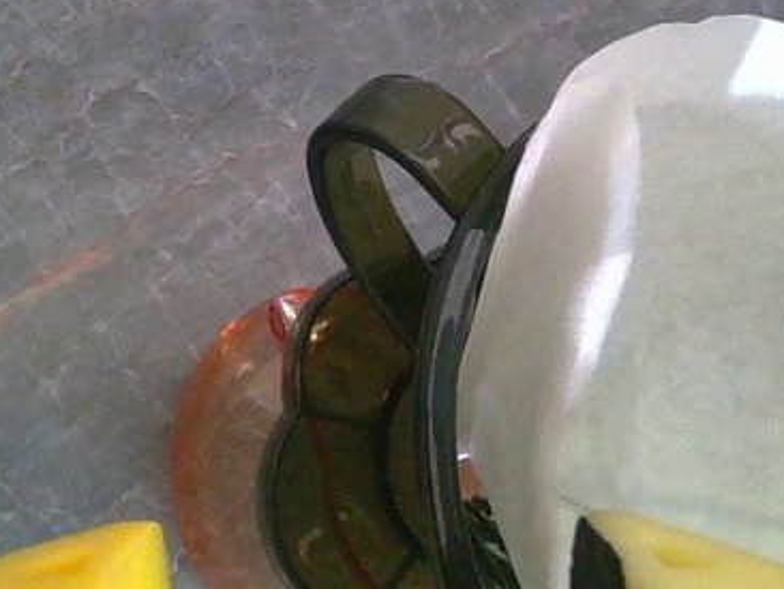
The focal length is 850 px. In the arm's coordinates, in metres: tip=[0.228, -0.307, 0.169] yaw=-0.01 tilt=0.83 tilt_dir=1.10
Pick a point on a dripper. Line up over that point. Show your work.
Dripper: pixel (438, 375)
Spot straight below the gripper: (368, 560)
Offset right in the picture ≈ 0.006 m
Offset up in the picture ≈ 0.020 m
Picture right, in the arm's axes = (cos(yaw), sin(yaw)) = (cos(-0.01), sin(-0.01)) = (1.000, -0.010)
Picture up, in the arm's axes = (-sin(yaw), cos(yaw)) = (0.010, 1.000)
Move = offset right * picture right + offset up * picture up = 0.006 * (1.000, -0.010) + 0.020 * (0.010, 1.000) = (0.006, 0.020) m
Goal = tip + move = (0.228, -0.307) + (0.006, 0.020) = (0.234, -0.287) m
Length of the move = sqrt(0.006^2 + 0.020^2) = 0.021 m
Lined up already (within 0.02 m)? 0.021 >= 0.02, so no
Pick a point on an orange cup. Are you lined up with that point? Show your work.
Orange cup: pixel (219, 482)
Spot straight below the gripper: (368, 560)
Offset right in the picture ≈ 0.025 m (measured in the arm's xy plane; from this camera angle, the point appears left of the landing spot)
Offset up in the picture ≈ 0.009 m
Picture right, in the arm's axes = (cos(yaw), sin(yaw)) = (cos(-0.01), sin(-0.01)) = (1.000, -0.010)
Picture up, in the arm's axes = (-sin(yaw), cos(yaw)) = (0.010, 1.000)
Move = offset right * picture right + offset up * picture up = 0.025 * (1.000, -0.010) + 0.009 * (0.010, 1.000) = (0.025, 0.009) m
Goal = tip + move = (0.228, -0.307) + (0.025, 0.009) = (0.253, -0.298) m
Length of the move = sqrt(0.025^2 + 0.009^2) = 0.027 m
Lined up (within 0.02 m)? 0.027 >= 0.02, so no
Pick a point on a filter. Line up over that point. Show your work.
Filter: pixel (755, 290)
Spot straight below the gripper: (368, 560)
Offset right in the picture ≈ 0.069 m
Offset up in the picture ≈ 0.037 m
Picture right, in the arm's axes = (cos(yaw), sin(yaw)) = (cos(-0.01), sin(-0.01)) = (1.000, -0.010)
Picture up, in the arm's axes = (-sin(yaw), cos(yaw)) = (0.010, 1.000)
Move = offset right * picture right + offset up * picture up = 0.069 * (1.000, -0.010) + 0.037 * (0.010, 1.000) = (0.069, 0.036) m
Goal = tip + move = (0.228, -0.307) + (0.069, 0.036) = (0.297, -0.271) m
Length of the move = sqrt(0.069^2 + 0.036^2) = 0.078 m
Lined up already (within 0.02 m)? 0.078 >= 0.02, so no
